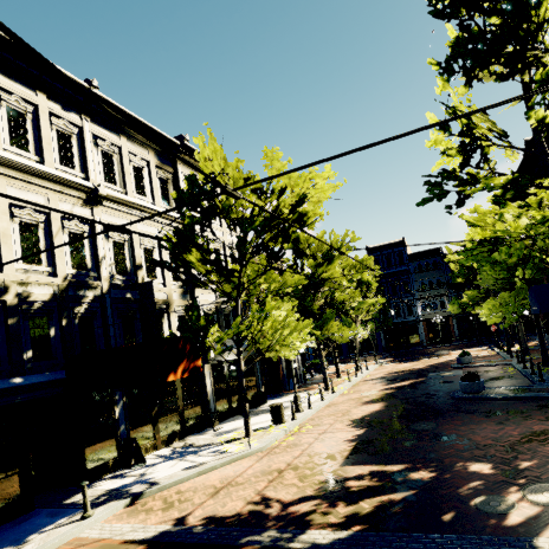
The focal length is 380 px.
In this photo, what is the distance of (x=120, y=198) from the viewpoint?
16.2 metres

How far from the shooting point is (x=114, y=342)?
14463 millimetres

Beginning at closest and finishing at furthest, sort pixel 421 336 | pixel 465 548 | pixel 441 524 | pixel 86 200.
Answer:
1. pixel 465 548
2. pixel 441 524
3. pixel 86 200
4. pixel 421 336

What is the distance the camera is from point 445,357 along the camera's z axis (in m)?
31.0

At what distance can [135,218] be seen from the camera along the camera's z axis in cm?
1699

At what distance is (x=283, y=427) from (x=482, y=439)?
25.7ft

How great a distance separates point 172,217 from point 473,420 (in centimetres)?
1554

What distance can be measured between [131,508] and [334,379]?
66.0 ft

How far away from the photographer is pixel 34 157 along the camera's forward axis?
1371 centimetres

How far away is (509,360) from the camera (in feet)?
75.4

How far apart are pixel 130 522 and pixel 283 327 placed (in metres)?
8.81

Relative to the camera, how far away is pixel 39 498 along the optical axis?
1168 cm

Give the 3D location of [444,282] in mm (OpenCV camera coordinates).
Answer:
(20699, 1029, 44308)

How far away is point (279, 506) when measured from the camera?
823 cm

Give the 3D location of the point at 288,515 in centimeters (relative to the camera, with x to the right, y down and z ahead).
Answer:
(30, 522, 775)

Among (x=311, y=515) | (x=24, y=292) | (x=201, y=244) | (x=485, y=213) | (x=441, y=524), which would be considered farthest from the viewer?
(x=201, y=244)

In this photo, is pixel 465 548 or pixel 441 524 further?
pixel 441 524

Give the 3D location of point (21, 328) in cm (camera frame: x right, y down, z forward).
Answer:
(-745, 168, 1194)

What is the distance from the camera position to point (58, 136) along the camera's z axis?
14846 millimetres

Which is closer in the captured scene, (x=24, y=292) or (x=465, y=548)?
(x=465, y=548)

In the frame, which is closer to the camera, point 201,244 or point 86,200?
point 86,200

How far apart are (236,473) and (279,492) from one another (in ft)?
8.05

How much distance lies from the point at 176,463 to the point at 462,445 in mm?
9290
